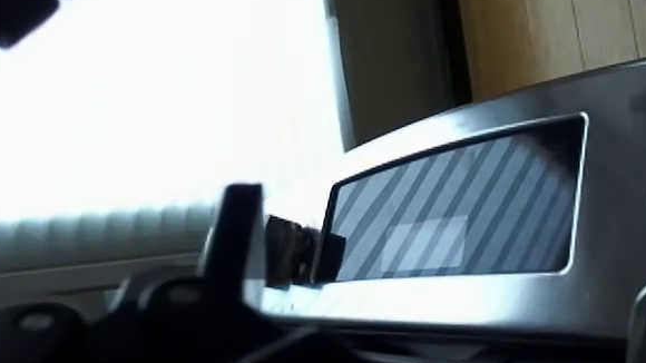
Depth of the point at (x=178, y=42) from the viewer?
182.3 centimeters
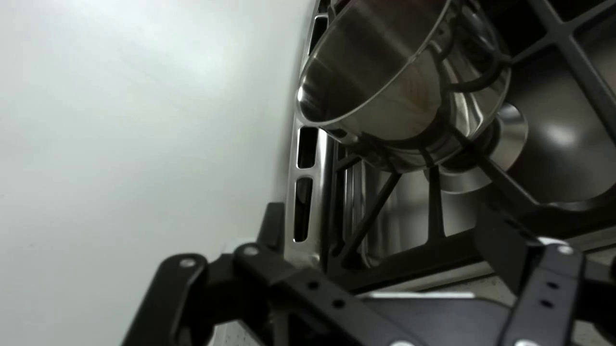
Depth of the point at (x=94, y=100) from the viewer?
40.3 centimeters
